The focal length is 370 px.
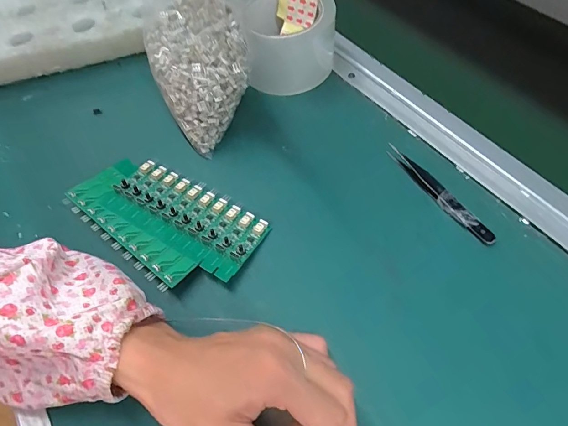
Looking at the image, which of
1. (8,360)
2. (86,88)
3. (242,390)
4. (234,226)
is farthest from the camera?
(86,88)

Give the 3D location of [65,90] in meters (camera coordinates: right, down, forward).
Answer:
(-0.248, -0.139, 0.414)

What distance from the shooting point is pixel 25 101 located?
41.2 cm

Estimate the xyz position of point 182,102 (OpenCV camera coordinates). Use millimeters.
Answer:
(-90, -98, 324)

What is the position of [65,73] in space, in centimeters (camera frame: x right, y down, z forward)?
(-25.6, -16.3, 42.9)

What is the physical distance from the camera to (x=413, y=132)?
0.355 m

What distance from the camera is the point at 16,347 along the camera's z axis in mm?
198

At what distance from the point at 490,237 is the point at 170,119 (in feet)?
1.145

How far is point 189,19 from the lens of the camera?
31.9 cm

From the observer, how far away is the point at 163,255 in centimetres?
28.5

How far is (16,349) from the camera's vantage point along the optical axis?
0.199 metres

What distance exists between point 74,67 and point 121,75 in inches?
2.92

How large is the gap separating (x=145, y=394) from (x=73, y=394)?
52mm

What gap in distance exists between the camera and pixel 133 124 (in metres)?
0.433

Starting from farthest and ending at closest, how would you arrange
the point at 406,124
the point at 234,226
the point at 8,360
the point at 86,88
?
the point at 86,88
the point at 406,124
the point at 234,226
the point at 8,360

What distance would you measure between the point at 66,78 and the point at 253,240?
1.044 ft

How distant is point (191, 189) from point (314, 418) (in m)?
0.209

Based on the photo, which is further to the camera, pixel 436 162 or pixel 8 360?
pixel 436 162

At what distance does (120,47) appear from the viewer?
0.447m

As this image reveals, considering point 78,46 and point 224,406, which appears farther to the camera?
point 78,46

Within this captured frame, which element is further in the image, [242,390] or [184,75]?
[184,75]

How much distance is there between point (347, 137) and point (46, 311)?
29.8 cm

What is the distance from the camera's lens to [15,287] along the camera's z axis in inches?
8.37
